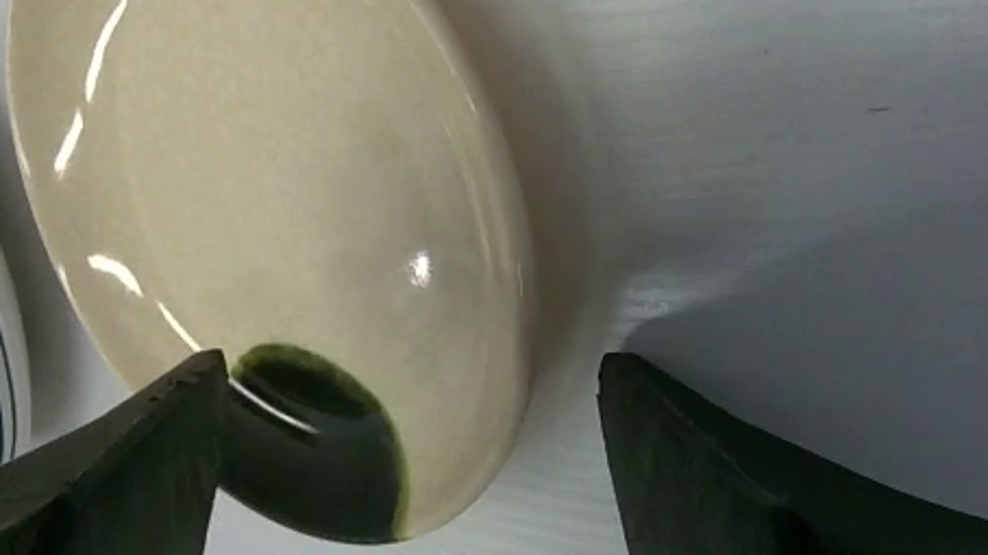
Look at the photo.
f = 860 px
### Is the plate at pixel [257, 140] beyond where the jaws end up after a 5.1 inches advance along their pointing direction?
No

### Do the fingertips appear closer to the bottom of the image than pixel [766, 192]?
Yes

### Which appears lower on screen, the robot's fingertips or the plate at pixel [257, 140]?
The robot's fingertips

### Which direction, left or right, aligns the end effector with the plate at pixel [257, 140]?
Left

